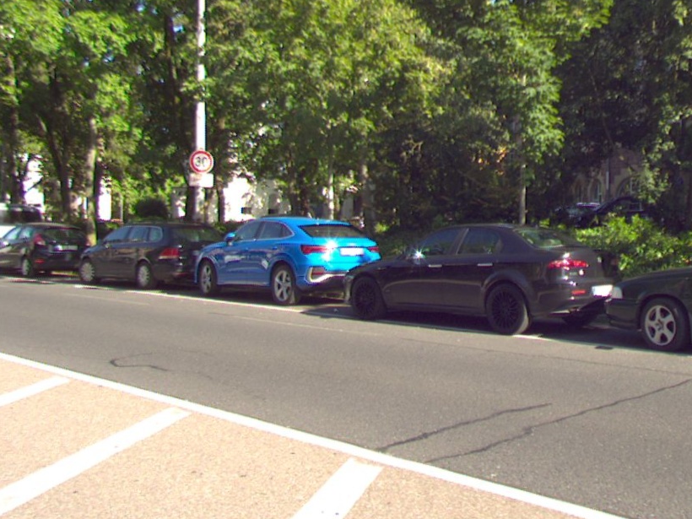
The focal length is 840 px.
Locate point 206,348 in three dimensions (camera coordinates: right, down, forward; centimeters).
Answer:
(-173, 108, 1131)

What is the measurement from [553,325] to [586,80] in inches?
480

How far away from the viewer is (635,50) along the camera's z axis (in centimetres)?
1920

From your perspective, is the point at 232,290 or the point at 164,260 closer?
the point at 232,290

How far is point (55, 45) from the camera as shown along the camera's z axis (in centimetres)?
2277

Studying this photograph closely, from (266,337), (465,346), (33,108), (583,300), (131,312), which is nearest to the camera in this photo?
(583,300)

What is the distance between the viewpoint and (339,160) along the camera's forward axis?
57.9 feet

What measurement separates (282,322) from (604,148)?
1150 cm

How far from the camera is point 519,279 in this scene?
10.5 metres

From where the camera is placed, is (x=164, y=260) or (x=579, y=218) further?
(x=579, y=218)

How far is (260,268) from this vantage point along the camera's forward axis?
15.7 metres

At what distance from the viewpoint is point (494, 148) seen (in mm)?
25815

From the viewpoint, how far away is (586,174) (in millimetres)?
22742

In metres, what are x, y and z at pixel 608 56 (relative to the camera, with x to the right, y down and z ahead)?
(6.31, -4.75, 19.32)

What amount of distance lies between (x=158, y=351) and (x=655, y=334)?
19.9ft

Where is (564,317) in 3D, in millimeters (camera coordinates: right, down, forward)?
(2714, 717, 10263)

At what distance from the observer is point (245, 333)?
13.2 meters

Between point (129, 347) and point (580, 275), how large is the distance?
19.3 ft

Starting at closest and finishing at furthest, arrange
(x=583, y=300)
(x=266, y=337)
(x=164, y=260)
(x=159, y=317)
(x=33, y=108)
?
(x=583, y=300)
(x=266, y=337)
(x=159, y=317)
(x=164, y=260)
(x=33, y=108)

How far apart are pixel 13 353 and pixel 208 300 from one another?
20.1 ft

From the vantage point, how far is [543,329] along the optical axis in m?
10.4

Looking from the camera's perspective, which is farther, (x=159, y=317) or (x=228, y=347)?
(x=159, y=317)

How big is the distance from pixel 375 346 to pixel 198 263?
23.6ft
